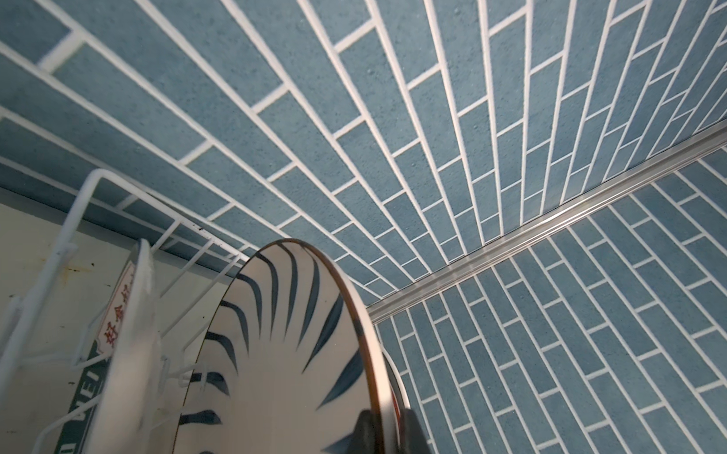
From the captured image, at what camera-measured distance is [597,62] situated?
0.34 metres

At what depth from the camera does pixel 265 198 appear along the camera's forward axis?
1.144ft

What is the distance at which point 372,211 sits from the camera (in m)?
0.42

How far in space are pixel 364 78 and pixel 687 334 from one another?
0.62 metres

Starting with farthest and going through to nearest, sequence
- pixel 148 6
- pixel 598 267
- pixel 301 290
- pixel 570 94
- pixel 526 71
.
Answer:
pixel 598 267, pixel 570 94, pixel 526 71, pixel 148 6, pixel 301 290

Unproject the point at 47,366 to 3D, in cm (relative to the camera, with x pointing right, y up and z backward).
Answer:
(-21.3, -8.9, -21.0)

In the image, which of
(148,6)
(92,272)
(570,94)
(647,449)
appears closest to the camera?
(148,6)

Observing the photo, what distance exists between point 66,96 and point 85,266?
0.12 meters

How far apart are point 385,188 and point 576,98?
0.852 feet

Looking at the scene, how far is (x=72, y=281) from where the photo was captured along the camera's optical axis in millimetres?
250

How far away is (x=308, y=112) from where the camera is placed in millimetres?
286

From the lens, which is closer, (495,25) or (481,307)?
(495,25)

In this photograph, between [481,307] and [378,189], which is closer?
[378,189]

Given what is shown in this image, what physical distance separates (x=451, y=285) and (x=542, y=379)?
0.23m

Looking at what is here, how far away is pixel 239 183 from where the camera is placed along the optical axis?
0.32 metres

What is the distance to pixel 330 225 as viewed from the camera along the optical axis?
417mm

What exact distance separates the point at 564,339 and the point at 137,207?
65.5 cm

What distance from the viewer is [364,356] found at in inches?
3.82

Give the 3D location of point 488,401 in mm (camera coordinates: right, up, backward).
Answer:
(233, -304, -517)

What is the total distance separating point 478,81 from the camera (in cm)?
31.1

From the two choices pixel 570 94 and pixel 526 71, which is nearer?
pixel 526 71

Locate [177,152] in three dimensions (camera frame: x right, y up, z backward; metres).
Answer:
(-0.163, 0.059, -0.281)

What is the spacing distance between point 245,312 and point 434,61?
25.6cm
